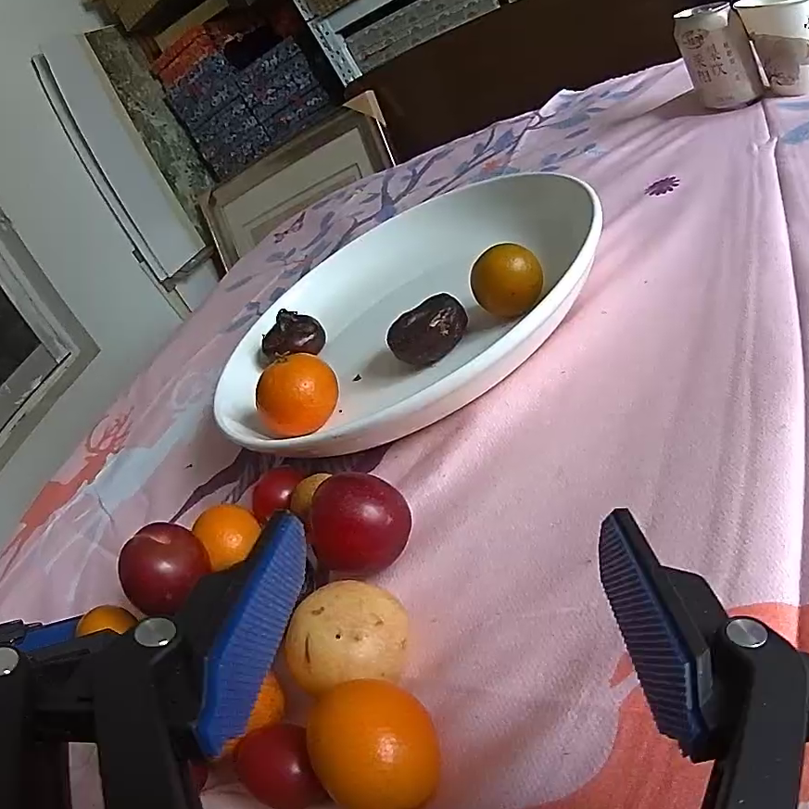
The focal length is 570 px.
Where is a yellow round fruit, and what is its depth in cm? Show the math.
Location: (509, 272)
Edges: (481, 306), (533, 254)
Span in the image = √((533 - 481)² + (306 - 254)²) = 74 px
Physical span ≈ 3.7 cm
Depth = focal length · physical span / span in the image = 570 · 3.7 / 74 = 28.5 cm
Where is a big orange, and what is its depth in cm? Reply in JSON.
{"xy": [370, 740], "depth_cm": 12.1}
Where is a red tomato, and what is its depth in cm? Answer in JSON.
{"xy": [272, 765], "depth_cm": 12.9}
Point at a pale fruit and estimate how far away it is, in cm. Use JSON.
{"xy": [349, 632], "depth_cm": 15.6}
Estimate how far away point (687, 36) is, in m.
0.394
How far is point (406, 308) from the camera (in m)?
0.368
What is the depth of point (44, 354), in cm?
123.9
